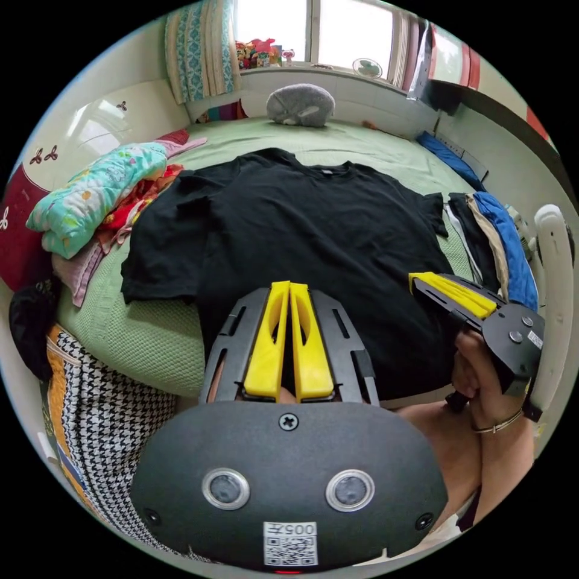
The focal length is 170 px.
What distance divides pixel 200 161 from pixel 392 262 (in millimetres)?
874

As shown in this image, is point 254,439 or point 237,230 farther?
point 237,230

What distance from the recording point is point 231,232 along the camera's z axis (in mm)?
279

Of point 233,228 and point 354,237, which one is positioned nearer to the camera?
point 233,228

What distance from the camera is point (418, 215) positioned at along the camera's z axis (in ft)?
1.25

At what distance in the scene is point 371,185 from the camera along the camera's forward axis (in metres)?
0.44

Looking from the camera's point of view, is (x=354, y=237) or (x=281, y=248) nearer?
(x=281, y=248)

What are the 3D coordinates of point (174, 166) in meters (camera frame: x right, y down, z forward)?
(-0.550, -0.595, 0.545)

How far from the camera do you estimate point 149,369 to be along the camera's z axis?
252mm

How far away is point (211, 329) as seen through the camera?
0.762ft

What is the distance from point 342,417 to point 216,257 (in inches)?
11.00

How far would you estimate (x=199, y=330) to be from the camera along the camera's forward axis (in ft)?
0.90

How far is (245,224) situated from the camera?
0.29 m

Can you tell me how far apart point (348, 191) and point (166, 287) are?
51.1cm

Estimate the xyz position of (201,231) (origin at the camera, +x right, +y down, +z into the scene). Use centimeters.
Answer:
(-18.1, -12.4, 29.8)

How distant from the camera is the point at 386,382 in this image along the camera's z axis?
24.4 centimetres

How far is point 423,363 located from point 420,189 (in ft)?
2.14

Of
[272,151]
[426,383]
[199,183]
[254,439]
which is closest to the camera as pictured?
[254,439]

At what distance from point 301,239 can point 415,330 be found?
10.89 inches

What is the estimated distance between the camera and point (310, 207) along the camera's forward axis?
0.38 meters

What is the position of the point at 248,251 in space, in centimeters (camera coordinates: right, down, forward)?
(-7.1, -6.9, 27.3)

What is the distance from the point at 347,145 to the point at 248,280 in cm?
95.5

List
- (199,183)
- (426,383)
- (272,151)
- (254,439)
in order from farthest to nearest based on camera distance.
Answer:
(272,151) → (199,183) → (426,383) → (254,439)
